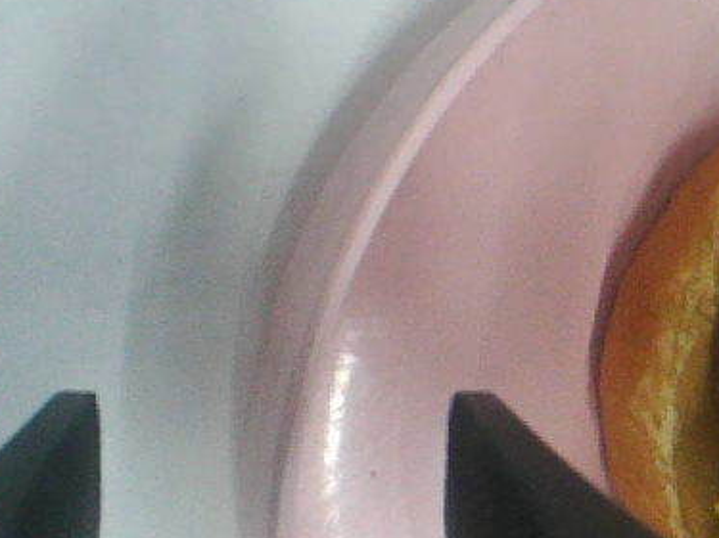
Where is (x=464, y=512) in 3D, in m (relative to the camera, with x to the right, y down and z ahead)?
(0.012, 0.029, 0.118)

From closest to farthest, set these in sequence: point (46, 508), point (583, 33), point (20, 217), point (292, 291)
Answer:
point (46, 508) < point (20, 217) < point (292, 291) < point (583, 33)

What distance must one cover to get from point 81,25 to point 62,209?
29 millimetres

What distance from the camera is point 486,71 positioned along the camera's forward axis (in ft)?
0.60

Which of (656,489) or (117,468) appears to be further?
(656,489)

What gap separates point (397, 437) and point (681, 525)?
2.20 inches

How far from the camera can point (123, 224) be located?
0.506 ft

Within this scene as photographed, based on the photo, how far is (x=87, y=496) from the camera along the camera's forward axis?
10.7 cm

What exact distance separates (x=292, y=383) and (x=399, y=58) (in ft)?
0.20

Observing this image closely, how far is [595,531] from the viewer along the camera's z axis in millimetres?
90

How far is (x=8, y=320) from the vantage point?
0.15m

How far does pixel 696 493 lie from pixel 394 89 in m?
0.10

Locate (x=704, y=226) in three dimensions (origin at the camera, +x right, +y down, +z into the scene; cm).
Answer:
(6.6, -0.8, 19.1)

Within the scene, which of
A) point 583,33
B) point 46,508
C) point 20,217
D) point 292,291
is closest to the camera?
point 46,508

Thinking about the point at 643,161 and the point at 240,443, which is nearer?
the point at 240,443

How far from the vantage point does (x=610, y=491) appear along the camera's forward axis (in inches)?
8.42

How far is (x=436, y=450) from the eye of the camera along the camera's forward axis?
7.71 inches

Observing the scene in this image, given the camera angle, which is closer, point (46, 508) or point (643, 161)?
point (46, 508)

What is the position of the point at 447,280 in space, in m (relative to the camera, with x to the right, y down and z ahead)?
(0.017, 0.002, 0.187)

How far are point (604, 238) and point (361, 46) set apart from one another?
71mm

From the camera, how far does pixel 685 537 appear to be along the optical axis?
19.3 cm

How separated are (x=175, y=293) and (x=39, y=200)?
29 mm

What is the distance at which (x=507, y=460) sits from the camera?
0.10 meters
